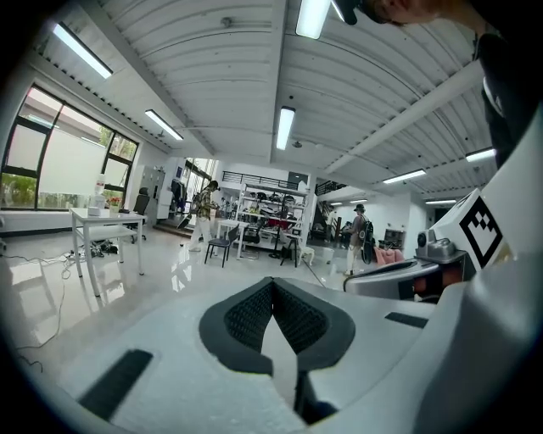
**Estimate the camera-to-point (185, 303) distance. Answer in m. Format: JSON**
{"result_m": 1.04}

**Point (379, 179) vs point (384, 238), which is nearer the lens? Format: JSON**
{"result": "point (379, 179)"}

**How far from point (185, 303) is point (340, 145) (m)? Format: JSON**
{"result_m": 3.81}

